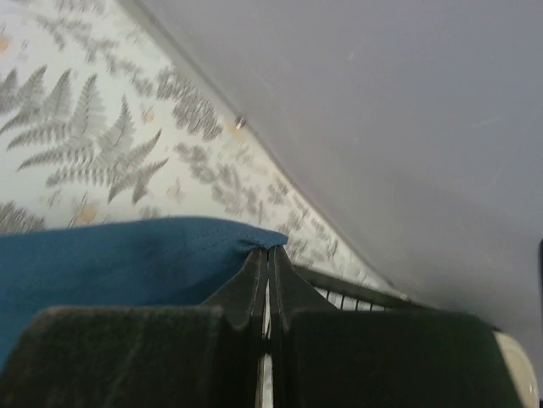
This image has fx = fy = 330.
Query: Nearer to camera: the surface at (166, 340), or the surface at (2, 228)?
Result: The surface at (166, 340).
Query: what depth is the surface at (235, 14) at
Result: 27.4 cm.
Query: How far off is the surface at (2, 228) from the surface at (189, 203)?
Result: 13.6 cm.
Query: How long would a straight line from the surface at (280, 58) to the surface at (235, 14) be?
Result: 5.3 cm.
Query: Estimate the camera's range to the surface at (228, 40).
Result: 29.7 cm.
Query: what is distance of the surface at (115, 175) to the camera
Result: 27.6 cm.
